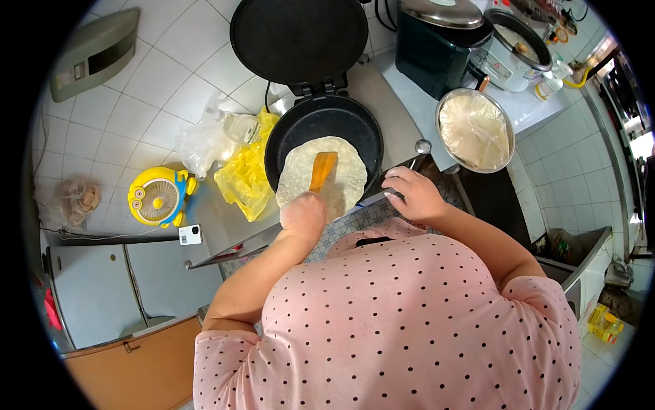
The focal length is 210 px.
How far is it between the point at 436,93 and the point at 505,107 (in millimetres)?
280

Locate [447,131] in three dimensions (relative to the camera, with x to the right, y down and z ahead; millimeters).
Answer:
(276, -194, 483)

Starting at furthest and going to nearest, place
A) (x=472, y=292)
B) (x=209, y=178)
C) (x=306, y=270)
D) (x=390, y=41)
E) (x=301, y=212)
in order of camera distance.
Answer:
(x=209, y=178) → (x=390, y=41) → (x=301, y=212) → (x=306, y=270) → (x=472, y=292)

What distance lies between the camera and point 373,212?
1341mm

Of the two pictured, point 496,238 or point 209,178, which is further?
point 209,178

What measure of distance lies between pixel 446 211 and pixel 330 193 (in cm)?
25.0

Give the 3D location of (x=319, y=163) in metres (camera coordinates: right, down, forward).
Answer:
(-0.052, -0.097, 0.485)

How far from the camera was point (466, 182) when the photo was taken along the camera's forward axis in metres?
1.11

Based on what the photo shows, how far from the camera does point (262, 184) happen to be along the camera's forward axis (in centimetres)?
55.8

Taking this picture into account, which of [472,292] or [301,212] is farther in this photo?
[301,212]

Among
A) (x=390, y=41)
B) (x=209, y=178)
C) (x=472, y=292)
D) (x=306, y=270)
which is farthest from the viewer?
(x=209, y=178)

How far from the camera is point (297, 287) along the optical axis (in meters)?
0.24

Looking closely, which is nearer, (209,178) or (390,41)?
(390,41)

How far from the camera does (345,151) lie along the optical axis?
0.50 meters

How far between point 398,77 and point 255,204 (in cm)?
59.5

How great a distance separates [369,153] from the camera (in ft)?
1.63

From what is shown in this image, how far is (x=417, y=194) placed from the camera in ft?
1.14

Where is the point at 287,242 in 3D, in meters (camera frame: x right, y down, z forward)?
(-0.085, 0.059, 0.319)

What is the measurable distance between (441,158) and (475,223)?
29.5 cm

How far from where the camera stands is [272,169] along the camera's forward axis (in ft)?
1.71

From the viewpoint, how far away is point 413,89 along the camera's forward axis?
0.57m

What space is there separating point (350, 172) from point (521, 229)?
1276 mm

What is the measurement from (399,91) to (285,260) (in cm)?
56.9
